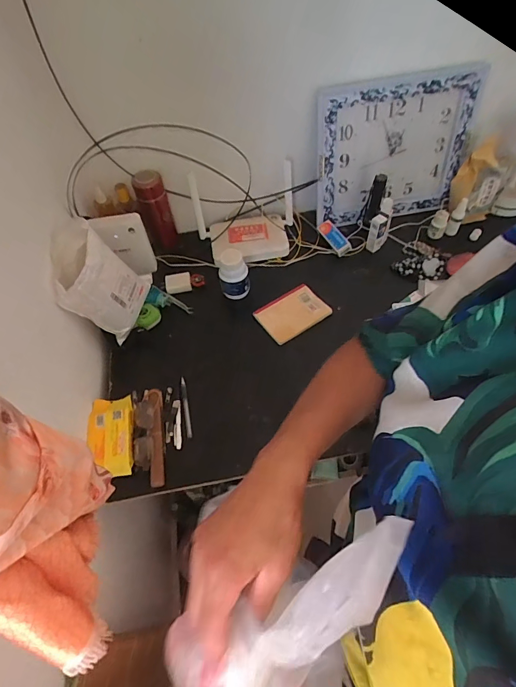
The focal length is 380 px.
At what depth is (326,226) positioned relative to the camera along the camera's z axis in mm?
1010

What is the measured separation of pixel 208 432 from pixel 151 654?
1.361 feet

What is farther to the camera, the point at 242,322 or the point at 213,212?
the point at 213,212

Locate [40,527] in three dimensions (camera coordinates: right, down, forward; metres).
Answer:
(-0.141, 0.119, 0.245)

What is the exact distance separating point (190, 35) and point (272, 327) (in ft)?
1.79

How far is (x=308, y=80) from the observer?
0.74m

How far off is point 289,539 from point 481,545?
121 millimetres

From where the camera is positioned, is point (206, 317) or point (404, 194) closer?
point (206, 317)

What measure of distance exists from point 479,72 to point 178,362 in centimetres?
89.4

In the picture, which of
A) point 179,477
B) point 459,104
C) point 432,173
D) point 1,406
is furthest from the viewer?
point 432,173

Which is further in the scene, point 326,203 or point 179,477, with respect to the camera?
point 326,203

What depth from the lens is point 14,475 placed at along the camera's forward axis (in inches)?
8.38

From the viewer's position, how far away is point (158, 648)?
713mm

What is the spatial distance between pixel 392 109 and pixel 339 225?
0.28 meters

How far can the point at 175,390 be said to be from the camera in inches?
30.44

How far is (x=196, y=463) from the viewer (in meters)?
0.70

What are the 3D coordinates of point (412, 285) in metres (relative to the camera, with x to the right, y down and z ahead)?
(0.374, -0.141, 0.918)

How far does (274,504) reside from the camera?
276 mm

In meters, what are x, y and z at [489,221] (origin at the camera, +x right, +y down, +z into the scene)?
(0.607, -0.319, 0.995)

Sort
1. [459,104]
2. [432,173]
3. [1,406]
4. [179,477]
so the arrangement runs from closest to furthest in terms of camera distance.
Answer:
[1,406] → [179,477] → [459,104] → [432,173]

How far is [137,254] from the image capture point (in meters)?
0.90

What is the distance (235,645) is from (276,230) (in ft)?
2.83

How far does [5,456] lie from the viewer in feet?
0.71
